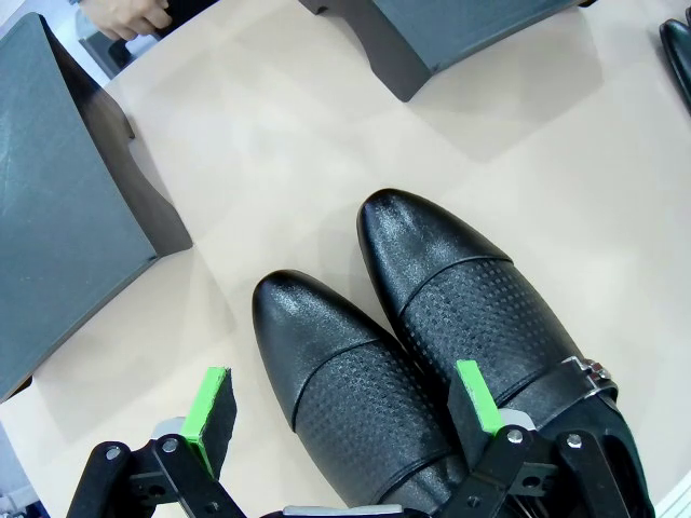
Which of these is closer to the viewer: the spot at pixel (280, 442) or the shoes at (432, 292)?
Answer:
shoes at (432, 292)
